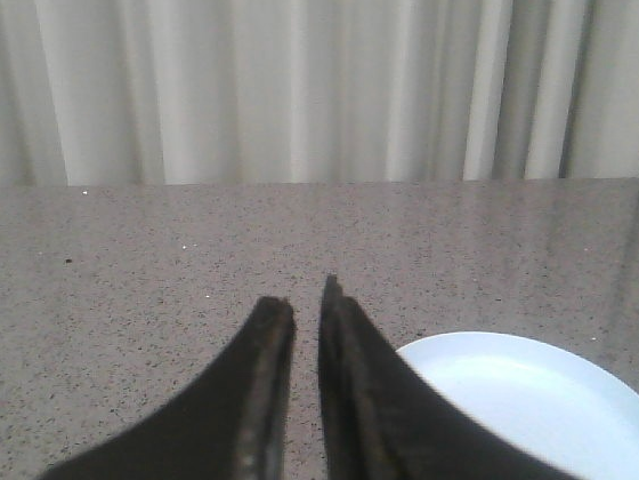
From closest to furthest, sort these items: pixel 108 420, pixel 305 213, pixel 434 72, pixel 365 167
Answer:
1. pixel 108 420
2. pixel 305 213
3. pixel 434 72
4. pixel 365 167

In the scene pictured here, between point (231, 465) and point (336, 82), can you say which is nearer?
point (231, 465)

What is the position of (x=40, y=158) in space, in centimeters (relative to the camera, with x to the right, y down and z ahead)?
(-38.4, -11.2, 76.5)

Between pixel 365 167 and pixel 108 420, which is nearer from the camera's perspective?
pixel 108 420

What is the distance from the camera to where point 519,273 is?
0.543 meters

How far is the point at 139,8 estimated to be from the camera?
2.192 ft

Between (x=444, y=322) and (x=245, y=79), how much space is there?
41.8 centimetres

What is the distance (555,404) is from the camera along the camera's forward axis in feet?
1.289

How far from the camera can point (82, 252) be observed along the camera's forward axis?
59.0 cm

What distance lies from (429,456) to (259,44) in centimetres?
68.7

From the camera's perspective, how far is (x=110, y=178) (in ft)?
2.518

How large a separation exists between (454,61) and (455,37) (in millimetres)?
30

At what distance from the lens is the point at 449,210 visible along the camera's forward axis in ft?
2.211

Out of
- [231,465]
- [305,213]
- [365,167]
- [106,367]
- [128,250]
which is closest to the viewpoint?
[231,465]

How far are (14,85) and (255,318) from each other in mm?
761

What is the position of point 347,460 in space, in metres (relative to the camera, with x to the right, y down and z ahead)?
(0.004, 0.034, 0.089)

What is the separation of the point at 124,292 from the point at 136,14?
1.191ft

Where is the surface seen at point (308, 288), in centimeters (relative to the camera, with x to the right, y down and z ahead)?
(-1.0, 4.5, 52.1)

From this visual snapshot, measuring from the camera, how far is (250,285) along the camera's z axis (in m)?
0.528

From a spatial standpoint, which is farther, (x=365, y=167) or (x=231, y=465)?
(x=365, y=167)

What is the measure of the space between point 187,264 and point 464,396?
298mm

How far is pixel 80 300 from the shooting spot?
0.508 metres

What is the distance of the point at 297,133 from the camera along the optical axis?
28.75 inches
